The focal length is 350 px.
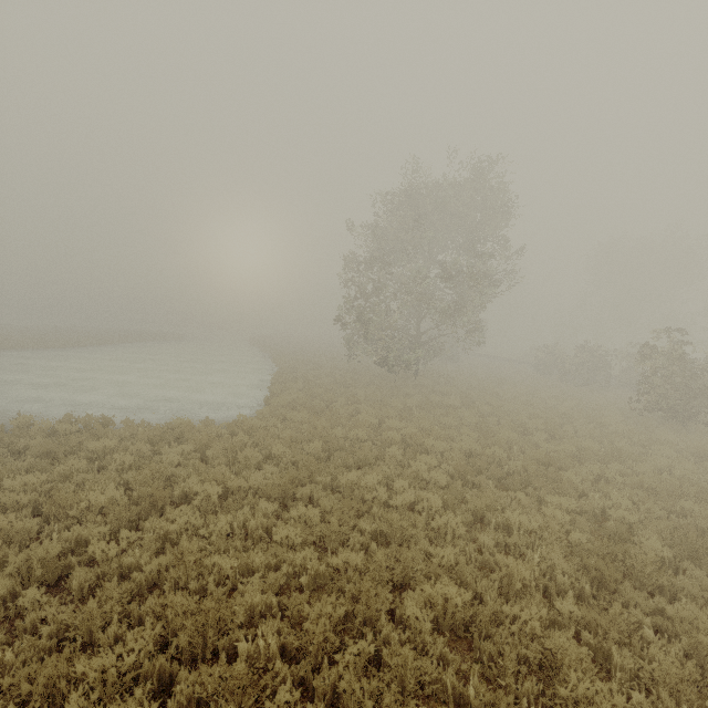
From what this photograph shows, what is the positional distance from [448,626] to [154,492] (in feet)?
18.9

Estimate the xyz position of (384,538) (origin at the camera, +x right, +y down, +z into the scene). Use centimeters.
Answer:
(60, 363, 698)

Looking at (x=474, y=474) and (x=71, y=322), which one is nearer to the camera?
(x=474, y=474)

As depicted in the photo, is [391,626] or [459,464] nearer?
[391,626]

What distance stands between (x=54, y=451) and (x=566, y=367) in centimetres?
3041

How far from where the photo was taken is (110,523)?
256 inches

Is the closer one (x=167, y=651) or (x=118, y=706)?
(x=118, y=706)

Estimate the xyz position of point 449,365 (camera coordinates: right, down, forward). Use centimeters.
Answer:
(905, 110, 3347)

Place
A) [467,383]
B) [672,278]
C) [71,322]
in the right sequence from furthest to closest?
[71,322], [672,278], [467,383]

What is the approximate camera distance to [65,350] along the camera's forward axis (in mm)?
30859

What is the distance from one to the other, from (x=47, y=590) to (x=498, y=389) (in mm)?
22151

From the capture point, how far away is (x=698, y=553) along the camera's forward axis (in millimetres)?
6680

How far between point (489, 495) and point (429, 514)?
1.52m

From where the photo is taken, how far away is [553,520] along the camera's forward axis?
7.82 metres

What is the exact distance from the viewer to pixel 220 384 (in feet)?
72.2

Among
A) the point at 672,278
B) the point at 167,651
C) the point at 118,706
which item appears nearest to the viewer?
the point at 118,706

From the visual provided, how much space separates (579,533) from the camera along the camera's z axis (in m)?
6.89

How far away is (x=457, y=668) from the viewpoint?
14.8ft

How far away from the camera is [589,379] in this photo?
93.7 feet

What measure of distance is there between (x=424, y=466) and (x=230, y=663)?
19.8 feet

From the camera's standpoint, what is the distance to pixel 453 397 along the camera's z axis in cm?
1922

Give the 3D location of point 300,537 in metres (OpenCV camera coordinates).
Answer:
(-0.99, 3.38, 6.53)
